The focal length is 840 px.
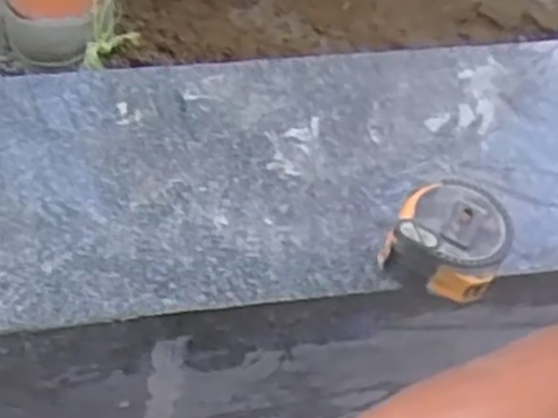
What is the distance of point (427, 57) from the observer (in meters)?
0.689

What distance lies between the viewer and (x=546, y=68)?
709mm

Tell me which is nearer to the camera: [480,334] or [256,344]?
[256,344]

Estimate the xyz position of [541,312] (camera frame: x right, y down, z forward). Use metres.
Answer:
(0.186, 0.074, 0.632)

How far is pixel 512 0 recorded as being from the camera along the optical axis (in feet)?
3.029

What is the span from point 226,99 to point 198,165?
0.069 meters

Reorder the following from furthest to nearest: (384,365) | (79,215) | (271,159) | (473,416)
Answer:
(384,365) → (271,159) → (79,215) → (473,416)

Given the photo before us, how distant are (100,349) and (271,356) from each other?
13.1 cm

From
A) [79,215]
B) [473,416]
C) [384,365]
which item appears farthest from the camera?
[384,365]

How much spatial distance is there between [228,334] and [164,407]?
0.118 meters

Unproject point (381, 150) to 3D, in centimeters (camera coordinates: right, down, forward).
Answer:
(7.4, -4.3, 62.5)

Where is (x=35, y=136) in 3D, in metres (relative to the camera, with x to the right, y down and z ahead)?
(-0.172, -0.051, 0.576)

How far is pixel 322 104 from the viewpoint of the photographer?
25.18 inches

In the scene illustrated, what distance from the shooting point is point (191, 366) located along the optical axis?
58.5 centimetres

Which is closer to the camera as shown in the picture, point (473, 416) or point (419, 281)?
point (473, 416)

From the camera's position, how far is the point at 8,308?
0.492m

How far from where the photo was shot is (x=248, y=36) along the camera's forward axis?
83.4 centimetres

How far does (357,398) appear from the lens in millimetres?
711

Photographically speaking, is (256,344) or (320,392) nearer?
(256,344)

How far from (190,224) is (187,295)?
5.4 cm

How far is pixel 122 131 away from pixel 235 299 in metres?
0.154

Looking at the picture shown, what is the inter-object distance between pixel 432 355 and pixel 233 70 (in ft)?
0.870

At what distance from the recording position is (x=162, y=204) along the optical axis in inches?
22.02
